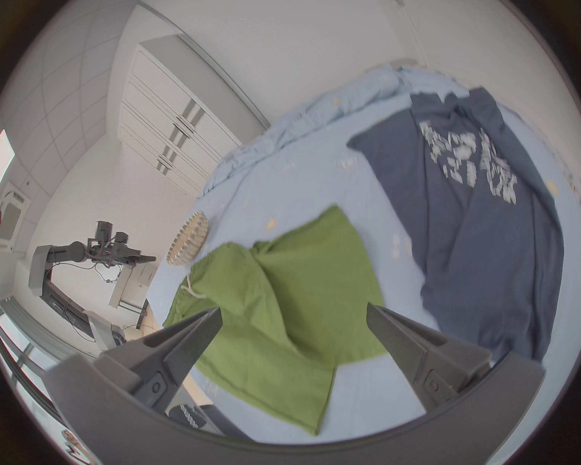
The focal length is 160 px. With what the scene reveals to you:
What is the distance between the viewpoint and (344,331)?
0.17 m

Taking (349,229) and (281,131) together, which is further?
(281,131)

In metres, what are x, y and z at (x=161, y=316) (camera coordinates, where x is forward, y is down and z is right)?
(0.516, 0.369, -0.564)

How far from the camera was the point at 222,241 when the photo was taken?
0.51 meters

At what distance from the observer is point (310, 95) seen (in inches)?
47.34

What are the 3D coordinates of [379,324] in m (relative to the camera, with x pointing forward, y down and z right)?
(0.074, 0.052, 0.051)

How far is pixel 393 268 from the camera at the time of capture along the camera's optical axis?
180mm

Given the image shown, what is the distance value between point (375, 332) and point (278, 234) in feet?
0.97

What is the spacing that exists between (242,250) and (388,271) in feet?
0.93

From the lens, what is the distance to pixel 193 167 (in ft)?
5.57

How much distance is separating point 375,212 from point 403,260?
9.5cm

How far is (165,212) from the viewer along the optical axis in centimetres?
230.3

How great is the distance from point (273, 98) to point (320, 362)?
193.1 centimetres

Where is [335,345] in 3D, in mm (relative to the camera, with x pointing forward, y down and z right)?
(166, 142, 57)

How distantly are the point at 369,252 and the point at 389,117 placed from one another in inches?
16.22

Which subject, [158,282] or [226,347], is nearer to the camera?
[226,347]

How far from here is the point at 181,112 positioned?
3.496ft

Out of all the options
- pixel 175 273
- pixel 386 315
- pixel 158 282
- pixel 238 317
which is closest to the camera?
pixel 386 315

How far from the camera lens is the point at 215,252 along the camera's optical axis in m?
0.40

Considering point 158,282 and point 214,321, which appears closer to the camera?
point 214,321

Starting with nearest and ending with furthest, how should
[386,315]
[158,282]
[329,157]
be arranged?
[386,315] → [329,157] → [158,282]

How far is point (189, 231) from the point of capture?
72.9cm

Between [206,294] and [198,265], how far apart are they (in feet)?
0.49
